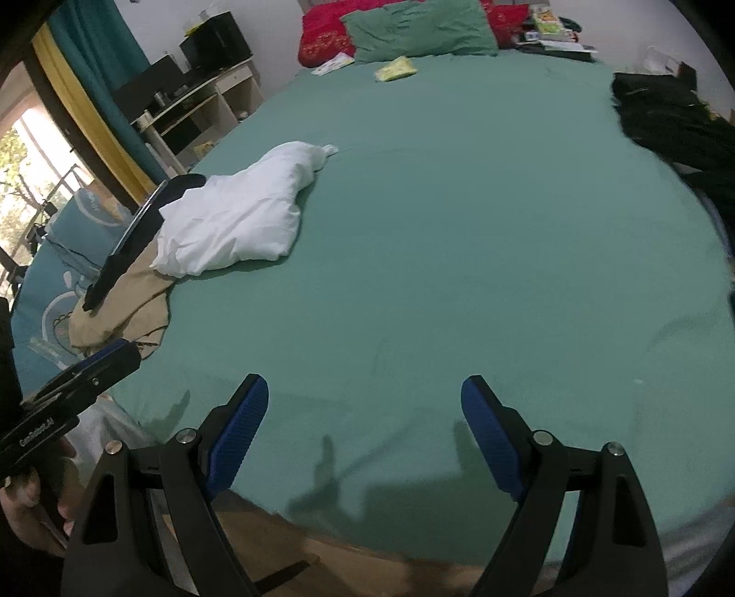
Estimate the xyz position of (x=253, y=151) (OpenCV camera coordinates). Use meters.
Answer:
(-0.246, -0.343, 0.540)

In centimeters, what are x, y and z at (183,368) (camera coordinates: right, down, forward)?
(-19.6, 7.2, 26.0)

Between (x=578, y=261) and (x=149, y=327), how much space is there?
1.616 feet

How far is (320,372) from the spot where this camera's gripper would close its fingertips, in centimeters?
9.0

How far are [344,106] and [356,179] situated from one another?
0.355m

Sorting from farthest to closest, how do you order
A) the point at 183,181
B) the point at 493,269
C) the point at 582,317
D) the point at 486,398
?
the point at 183,181, the point at 493,269, the point at 582,317, the point at 486,398

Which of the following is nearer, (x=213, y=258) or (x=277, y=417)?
(x=277, y=417)

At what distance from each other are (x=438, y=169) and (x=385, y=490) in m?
0.321

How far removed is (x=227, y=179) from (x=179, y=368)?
0.315m

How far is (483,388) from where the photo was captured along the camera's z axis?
9.8 centimetres

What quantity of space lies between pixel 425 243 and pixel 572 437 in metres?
0.198

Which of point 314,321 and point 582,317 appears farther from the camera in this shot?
point 314,321

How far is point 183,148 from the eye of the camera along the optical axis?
1.395 m

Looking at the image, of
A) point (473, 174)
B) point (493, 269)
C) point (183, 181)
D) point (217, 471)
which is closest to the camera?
point (217, 471)

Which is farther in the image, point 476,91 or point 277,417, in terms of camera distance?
point 476,91

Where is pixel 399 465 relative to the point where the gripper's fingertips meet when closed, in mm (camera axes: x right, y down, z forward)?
(22, 66, 29)

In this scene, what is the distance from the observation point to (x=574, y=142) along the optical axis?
0.265 metres

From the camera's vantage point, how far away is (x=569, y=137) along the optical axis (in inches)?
10.77

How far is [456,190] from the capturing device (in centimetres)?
27.2

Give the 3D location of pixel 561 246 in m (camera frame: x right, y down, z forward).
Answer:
(0.172, -0.050, 0.199)

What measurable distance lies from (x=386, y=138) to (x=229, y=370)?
375 millimetres

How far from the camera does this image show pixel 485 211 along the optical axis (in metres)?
0.245

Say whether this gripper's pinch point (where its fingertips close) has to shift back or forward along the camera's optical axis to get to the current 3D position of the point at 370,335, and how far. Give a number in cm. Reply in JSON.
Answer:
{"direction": "forward", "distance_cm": 8.6}

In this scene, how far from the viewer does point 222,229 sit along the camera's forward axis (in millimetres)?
296

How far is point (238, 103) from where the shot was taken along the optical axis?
1515 mm

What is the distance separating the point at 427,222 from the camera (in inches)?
10.19

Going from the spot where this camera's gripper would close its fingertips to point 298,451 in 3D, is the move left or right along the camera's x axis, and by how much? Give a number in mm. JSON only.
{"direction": "left", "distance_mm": 47}
